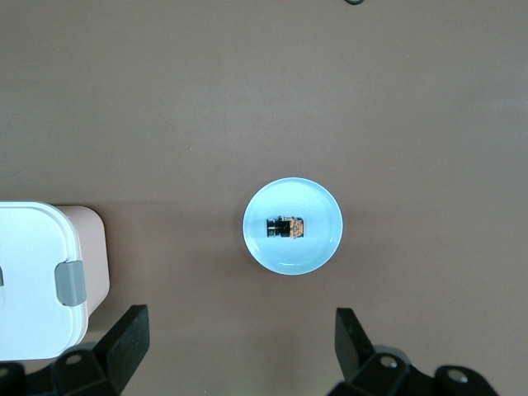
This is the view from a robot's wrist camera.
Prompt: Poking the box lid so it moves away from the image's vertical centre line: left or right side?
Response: right

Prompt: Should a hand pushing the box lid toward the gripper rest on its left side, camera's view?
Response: yes

